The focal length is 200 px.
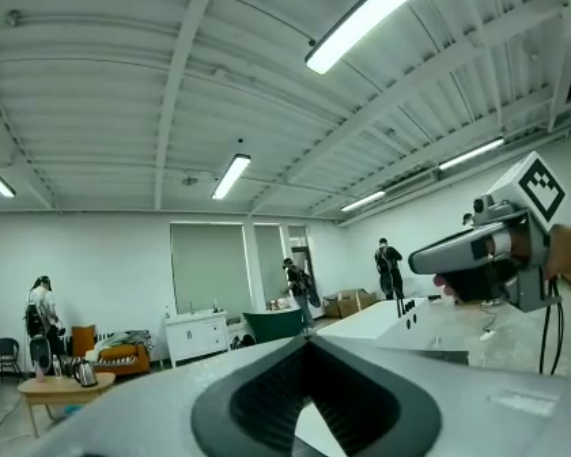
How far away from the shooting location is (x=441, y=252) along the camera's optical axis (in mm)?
176

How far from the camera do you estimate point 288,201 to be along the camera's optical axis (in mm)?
4743

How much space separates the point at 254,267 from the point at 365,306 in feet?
9.042

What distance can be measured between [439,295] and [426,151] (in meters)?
3.226

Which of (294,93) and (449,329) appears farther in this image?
(449,329)

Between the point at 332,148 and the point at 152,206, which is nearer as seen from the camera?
the point at 332,148

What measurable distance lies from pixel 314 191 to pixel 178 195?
8.838 ft

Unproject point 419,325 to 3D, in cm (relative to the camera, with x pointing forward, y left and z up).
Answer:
(197.0, -156.3, -113.7)

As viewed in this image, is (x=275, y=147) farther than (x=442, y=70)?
Yes

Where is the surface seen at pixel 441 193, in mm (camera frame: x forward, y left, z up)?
(4025, -3608, 857)

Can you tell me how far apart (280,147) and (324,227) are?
3302 mm

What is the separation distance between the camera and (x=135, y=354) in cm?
226.3

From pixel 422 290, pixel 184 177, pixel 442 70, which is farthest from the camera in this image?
pixel 422 290

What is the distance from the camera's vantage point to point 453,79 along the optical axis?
1.625m

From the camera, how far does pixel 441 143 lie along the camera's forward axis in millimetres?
2775

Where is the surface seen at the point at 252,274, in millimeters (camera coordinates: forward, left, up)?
(4442, 742, -1003)

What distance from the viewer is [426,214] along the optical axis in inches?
169.98

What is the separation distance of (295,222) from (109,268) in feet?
13.822

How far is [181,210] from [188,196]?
303 mm

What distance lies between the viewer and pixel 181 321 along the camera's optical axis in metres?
2.931

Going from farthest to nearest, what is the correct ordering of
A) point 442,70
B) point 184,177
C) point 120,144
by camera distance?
point 184,177 → point 120,144 → point 442,70

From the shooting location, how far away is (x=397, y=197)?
15.184ft

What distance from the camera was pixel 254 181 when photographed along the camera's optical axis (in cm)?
356.6
